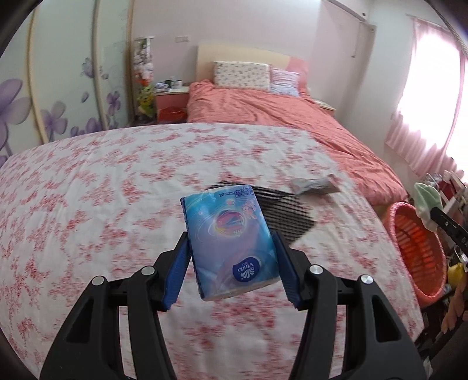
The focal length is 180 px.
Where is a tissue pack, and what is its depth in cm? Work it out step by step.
Position in the image: (229, 244)
Edges: (189, 249), (270, 232)
Size in the image = sqrt((270 - 189)**2 + (249 - 232)**2) = 83 px
Physical size ~ 5.2 cm
Distance from the camera = focal length * physical size / size in the image = 180 * 5.2 / 83 = 11.3 cm
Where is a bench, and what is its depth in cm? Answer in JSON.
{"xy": [87, 189], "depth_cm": 23.0}
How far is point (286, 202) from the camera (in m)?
0.256
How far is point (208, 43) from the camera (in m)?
1.672
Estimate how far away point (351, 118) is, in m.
2.511
